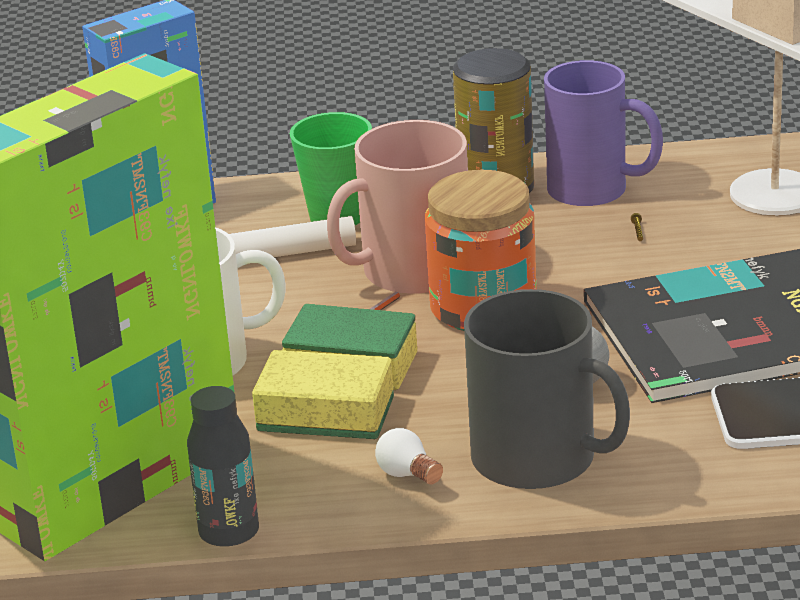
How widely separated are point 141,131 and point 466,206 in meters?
0.33

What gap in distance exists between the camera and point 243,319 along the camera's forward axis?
5.622 ft

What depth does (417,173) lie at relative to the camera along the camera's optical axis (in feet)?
5.69

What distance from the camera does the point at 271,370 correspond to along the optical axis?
5.364 feet

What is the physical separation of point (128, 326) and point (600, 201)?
549mm

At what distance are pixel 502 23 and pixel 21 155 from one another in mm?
2449

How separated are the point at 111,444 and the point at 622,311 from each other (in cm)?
43.4

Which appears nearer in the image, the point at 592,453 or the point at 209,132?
the point at 592,453

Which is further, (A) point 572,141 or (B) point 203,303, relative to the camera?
(A) point 572,141

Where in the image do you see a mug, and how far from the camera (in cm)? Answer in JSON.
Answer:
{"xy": [591, 133], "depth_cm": 186.3}

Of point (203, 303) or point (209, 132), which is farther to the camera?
point (209, 132)

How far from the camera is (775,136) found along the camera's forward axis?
186.2cm

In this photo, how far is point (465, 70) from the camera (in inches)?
73.27

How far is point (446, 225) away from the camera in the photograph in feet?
5.54

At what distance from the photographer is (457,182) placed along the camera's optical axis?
1.72 meters

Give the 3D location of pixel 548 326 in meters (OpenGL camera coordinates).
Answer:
(0.106, -0.019, -1.576)

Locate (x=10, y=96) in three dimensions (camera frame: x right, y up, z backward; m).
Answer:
(-0.639, 0.334, -3.622)

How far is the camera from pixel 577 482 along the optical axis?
1.55 meters
